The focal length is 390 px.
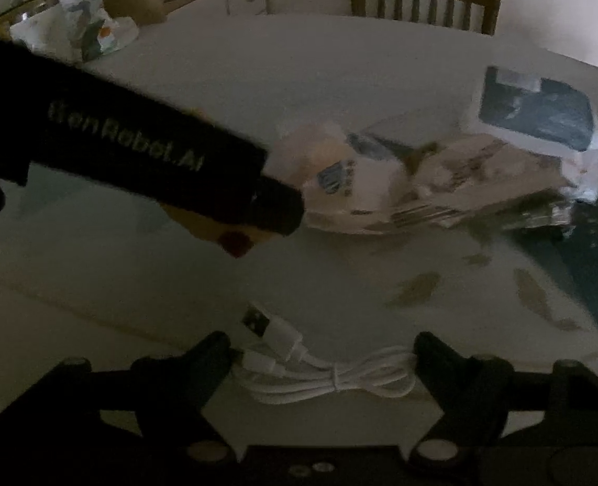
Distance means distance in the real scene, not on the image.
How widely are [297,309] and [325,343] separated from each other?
24mm

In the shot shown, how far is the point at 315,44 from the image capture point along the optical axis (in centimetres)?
46.4

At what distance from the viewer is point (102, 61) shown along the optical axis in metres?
0.522

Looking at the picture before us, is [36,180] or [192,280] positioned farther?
[36,180]

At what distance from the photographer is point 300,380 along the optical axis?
147 millimetres

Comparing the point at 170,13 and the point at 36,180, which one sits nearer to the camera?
the point at 36,180

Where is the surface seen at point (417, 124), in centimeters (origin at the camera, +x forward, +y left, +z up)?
(30.9, -9.9, 10.1)

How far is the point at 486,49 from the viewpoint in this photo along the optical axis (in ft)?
1.507

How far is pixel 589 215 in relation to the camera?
0.222m

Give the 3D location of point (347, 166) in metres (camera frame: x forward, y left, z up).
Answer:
(0.190, -0.024, 0.038)

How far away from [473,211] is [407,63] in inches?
12.34

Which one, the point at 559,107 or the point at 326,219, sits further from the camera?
the point at 559,107

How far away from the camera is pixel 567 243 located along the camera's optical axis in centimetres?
20.5

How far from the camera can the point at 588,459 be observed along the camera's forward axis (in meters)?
0.043

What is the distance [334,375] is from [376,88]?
0.301 m

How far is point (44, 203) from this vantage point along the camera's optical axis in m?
0.273

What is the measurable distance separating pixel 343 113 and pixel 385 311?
202mm

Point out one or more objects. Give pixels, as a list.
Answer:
- white cable (327, 371)
